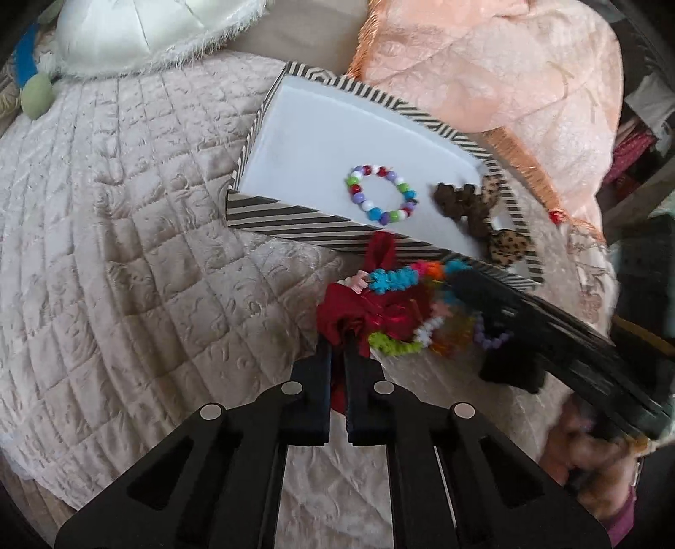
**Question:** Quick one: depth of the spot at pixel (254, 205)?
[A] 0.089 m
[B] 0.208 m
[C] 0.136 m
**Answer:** C

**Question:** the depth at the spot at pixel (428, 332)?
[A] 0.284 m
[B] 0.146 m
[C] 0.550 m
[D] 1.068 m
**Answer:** B

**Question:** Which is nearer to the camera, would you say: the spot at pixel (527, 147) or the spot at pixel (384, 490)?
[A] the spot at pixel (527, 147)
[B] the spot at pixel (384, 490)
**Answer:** B

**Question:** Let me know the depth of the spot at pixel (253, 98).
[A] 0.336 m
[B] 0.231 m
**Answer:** B

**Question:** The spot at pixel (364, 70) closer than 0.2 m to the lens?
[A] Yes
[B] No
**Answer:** B

